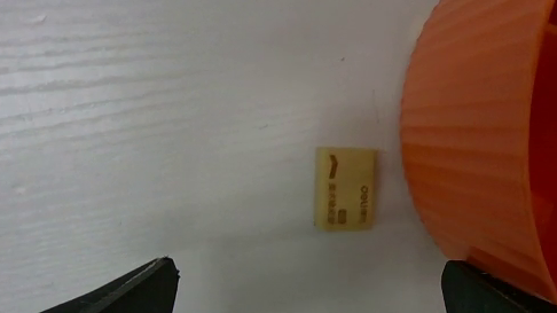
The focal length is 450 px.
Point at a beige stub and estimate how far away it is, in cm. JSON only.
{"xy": [345, 169], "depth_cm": 18.0}
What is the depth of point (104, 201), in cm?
16.6
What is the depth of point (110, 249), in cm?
17.0
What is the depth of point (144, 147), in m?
0.166
